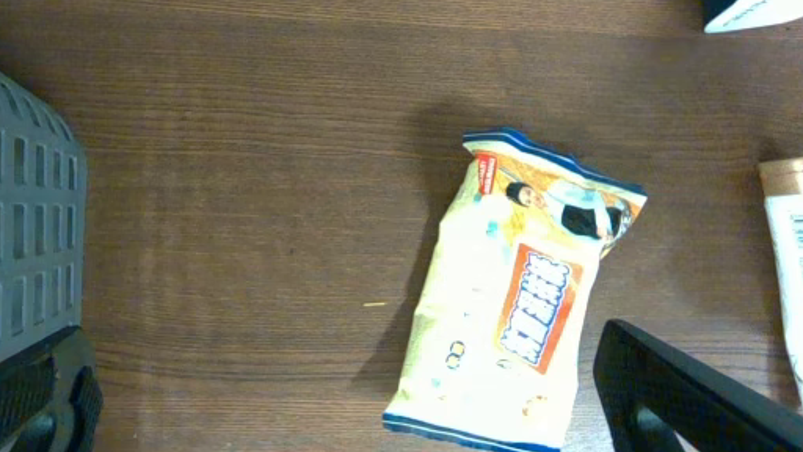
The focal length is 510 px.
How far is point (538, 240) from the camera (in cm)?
34.0
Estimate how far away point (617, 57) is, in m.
0.40
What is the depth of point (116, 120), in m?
0.38
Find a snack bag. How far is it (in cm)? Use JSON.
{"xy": [540, 215], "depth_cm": 33.8}
